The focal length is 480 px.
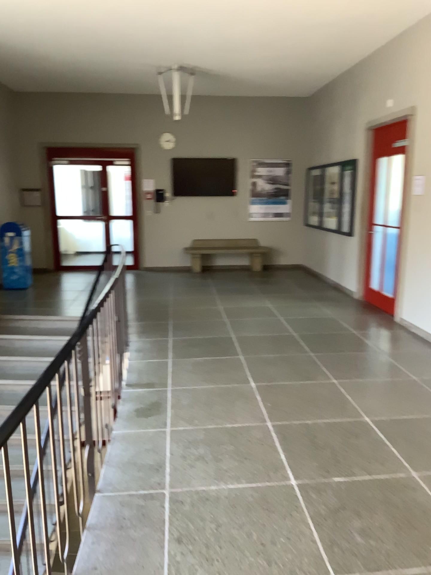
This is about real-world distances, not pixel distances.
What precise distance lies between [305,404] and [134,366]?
1.57m

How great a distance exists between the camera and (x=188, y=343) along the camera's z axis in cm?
489

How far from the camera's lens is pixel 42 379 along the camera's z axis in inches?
72.0

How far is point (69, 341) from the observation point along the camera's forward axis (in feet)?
7.32

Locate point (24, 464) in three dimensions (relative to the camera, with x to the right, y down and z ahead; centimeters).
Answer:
(-66, 64, 168)

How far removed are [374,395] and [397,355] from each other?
1056 mm

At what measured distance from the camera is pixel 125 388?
3.82 m

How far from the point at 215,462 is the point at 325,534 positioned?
78 centimetres

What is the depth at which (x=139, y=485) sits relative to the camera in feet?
8.50

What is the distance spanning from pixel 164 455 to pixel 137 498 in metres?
0.41

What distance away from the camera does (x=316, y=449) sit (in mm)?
2938

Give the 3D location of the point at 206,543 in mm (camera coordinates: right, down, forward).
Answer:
(-36, 1179, 2162)

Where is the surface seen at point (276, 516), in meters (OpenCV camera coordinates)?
(0.30, 1.14, 2.34)

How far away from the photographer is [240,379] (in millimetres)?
4012

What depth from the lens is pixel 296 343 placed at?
4.88m

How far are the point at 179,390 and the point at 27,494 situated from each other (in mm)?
2145

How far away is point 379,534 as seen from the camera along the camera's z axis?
7.26 ft
